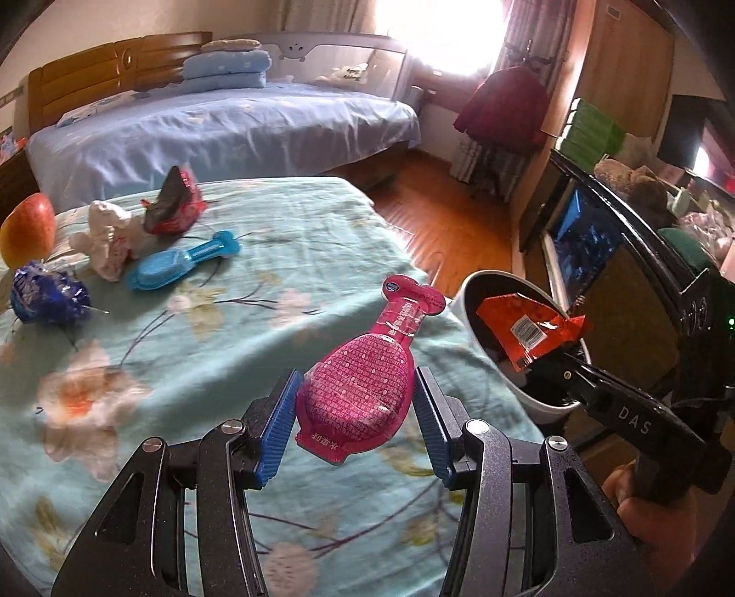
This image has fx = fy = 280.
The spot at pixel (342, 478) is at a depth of 13.1 centimeters.
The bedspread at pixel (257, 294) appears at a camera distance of 21.1 centimeters.
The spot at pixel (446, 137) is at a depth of 214.3 centimeters.
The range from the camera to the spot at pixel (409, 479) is 13.5 centimeters.
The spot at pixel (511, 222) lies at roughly 177.1 centimeters from the camera.
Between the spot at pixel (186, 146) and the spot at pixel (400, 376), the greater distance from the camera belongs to the spot at pixel (186, 146).
